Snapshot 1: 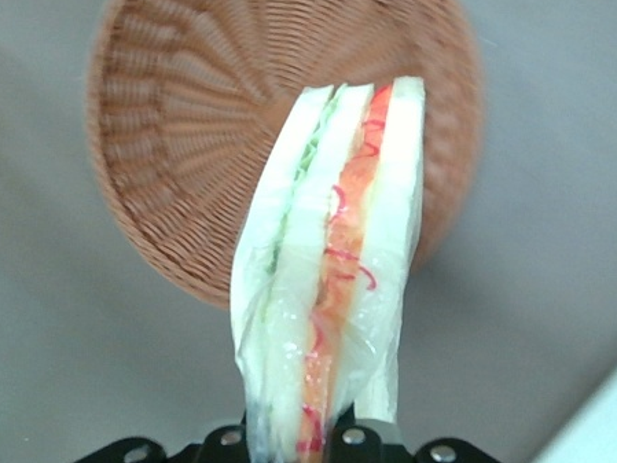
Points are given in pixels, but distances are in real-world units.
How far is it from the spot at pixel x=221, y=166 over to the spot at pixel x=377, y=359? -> About 32.7 centimeters, straight-line.
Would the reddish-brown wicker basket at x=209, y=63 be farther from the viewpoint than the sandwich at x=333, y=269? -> yes
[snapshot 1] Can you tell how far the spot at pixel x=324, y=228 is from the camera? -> That's 14.6 centimeters.
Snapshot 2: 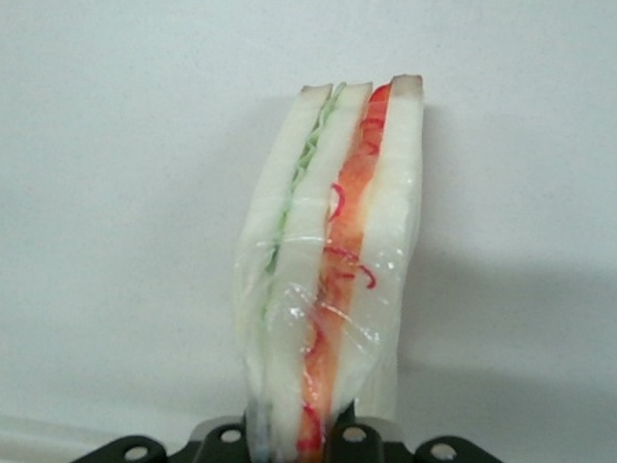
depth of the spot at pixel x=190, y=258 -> Estimated at 24.3 centimeters.
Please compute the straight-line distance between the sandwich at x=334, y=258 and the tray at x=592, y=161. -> I get 14.1 centimeters.
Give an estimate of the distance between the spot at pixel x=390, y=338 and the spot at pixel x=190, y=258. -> About 13.1 centimeters, straight-line.
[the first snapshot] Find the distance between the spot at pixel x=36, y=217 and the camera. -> Estimated at 50.7 centimeters.
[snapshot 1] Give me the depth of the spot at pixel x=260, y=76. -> 41.7 centimeters, roughly.
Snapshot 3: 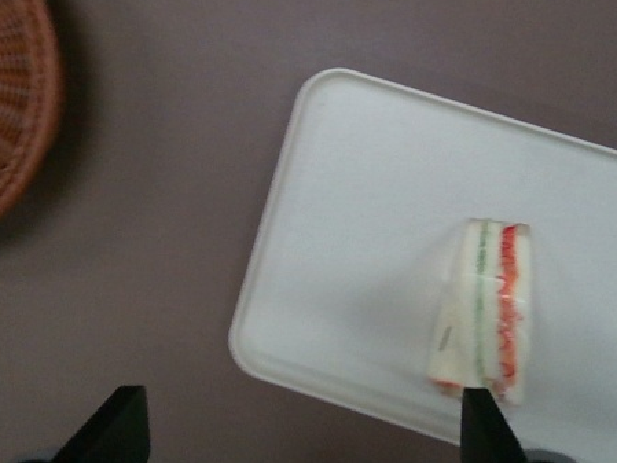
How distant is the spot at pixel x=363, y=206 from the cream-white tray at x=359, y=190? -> Close to 1.4 centimeters.
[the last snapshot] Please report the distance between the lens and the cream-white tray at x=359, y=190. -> Roughly 43.5 centimeters from the viewpoint.
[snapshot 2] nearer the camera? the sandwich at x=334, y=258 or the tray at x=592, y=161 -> The sandwich is closest.
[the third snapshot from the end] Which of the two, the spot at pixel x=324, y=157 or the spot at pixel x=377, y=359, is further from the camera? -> That's the spot at pixel x=324, y=157.
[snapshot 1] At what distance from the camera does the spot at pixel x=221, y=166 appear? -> 43.6 centimeters or so.
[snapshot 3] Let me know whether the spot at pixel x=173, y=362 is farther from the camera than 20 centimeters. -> yes
